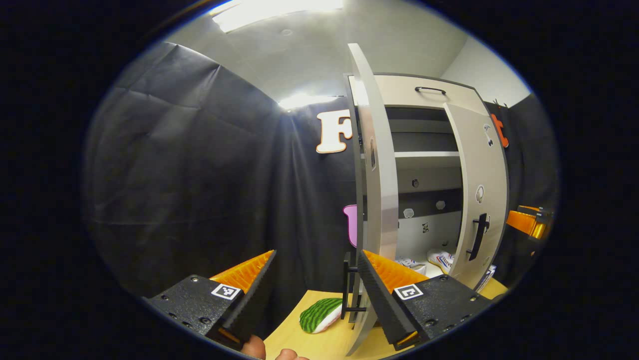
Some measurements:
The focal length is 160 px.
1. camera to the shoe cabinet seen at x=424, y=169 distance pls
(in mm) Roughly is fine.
573 millimeters
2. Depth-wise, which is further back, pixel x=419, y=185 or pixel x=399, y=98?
Pixel x=419, y=185
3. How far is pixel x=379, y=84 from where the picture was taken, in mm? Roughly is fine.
371 millimeters
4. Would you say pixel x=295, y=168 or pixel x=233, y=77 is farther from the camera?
Pixel x=295, y=168
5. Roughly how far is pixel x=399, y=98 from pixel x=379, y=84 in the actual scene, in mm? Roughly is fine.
80 millimeters
